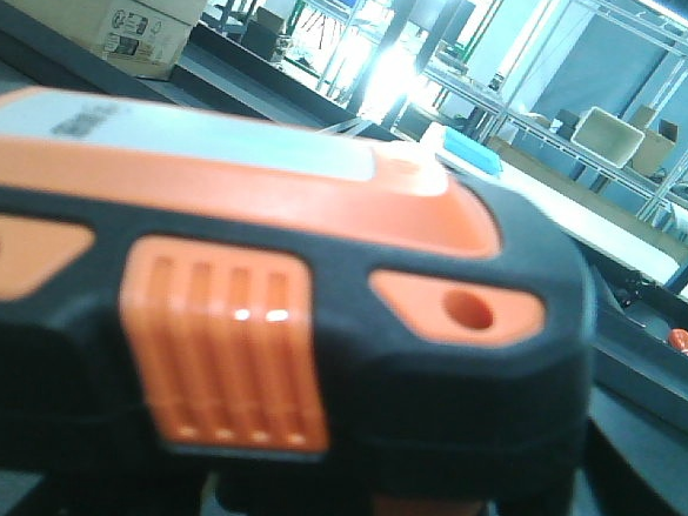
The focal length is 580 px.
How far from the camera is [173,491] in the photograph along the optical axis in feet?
0.289

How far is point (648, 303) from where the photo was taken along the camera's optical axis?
176.1cm

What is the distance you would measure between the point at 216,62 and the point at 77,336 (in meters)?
1.745

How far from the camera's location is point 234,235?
6.4 cm

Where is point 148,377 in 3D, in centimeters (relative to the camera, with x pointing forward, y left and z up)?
(6.1, 2.0, -1.2)

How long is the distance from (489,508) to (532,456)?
24mm

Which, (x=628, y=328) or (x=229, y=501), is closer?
(x=229, y=501)

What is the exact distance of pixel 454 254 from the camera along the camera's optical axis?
68 mm

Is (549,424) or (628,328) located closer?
(549,424)

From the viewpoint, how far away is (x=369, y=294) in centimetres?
6.2

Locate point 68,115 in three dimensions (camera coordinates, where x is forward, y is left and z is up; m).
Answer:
(0.082, 0.039, 0.020)

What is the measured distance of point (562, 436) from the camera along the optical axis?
0.065 meters

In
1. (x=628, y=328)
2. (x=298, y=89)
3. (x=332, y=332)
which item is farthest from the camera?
(x=298, y=89)

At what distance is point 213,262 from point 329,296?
0.042 feet

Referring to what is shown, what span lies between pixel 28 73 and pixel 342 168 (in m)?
0.891

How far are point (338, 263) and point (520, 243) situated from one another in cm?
2.4

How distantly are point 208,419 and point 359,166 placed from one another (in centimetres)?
4.0

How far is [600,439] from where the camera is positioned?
10.2 cm

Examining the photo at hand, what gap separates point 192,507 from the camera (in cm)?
9.0

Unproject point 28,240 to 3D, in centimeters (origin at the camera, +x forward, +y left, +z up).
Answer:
(6.1, 3.3, 0.2)

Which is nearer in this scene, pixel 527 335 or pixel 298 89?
pixel 527 335

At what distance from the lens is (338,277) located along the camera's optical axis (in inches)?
2.46

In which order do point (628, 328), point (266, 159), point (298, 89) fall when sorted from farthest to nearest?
point (298, 89) > point (628, 328) > point (266, 159)
